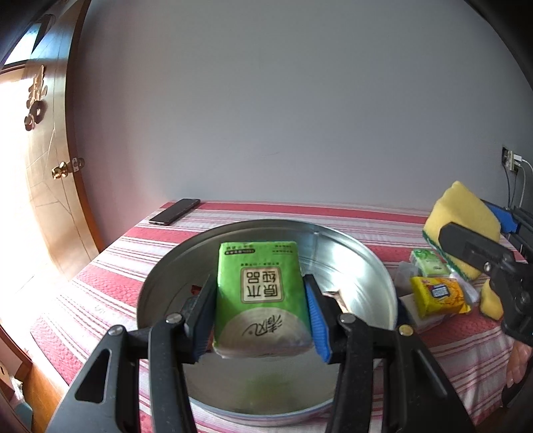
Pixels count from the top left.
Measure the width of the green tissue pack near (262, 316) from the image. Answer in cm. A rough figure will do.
It's about 5 cm across.
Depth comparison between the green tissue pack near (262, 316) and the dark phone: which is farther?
The dark phone is further.
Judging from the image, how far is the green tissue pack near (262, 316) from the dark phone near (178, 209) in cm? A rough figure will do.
I'd say 50 cm.
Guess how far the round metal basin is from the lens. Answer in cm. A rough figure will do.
Looks like 14 cm.
